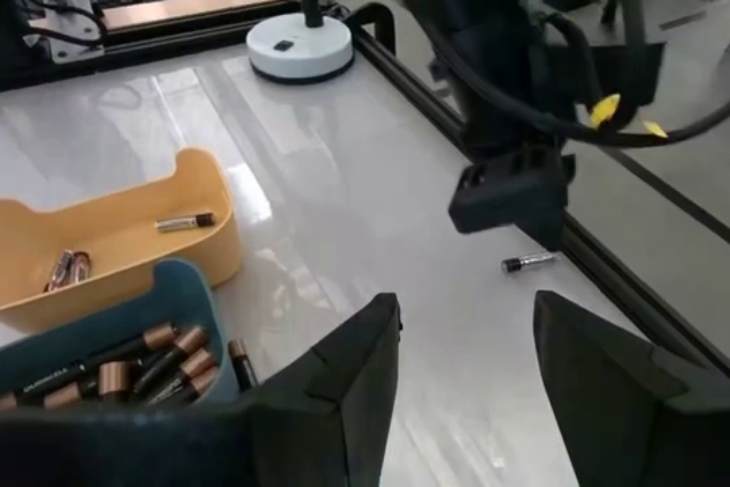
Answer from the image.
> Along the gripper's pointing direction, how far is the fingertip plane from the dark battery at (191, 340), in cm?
14.3 cm
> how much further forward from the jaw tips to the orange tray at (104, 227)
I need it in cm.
22.2 cm
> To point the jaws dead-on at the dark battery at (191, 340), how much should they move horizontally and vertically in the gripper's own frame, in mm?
161 mm left, 101 mm down
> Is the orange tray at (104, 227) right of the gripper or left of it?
left
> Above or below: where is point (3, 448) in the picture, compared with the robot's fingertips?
below
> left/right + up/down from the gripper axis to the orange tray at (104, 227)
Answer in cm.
25.9 cm left, 5.2 cm down
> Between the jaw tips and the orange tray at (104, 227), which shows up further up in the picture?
the orange tray at (104, 227)
